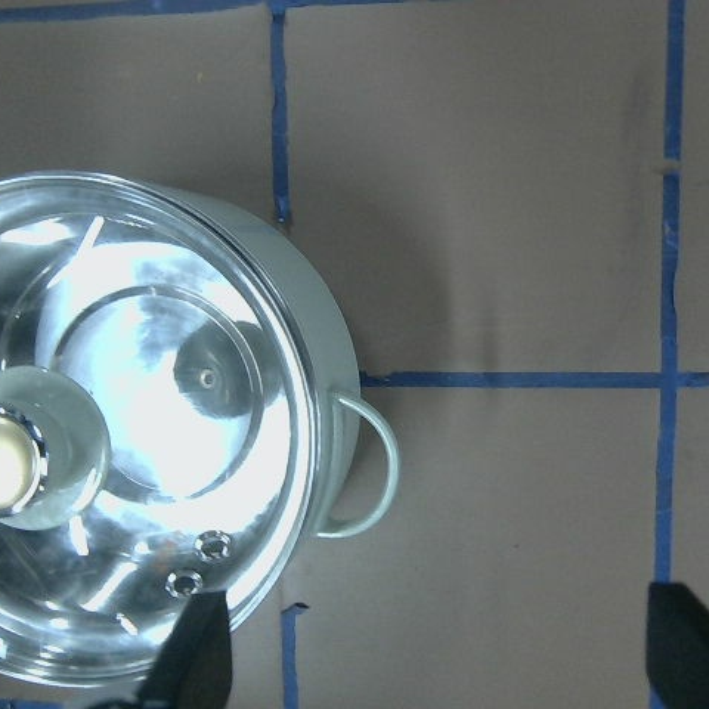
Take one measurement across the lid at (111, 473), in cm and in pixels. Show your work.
Physical span ≈ 24.1 cm
Endpoints: (111, 177), (111, 678)
Apparent span = 678 - 177 = 501 px
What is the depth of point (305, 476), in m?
0.319
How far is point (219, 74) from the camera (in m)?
0.435
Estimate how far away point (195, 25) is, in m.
0.433
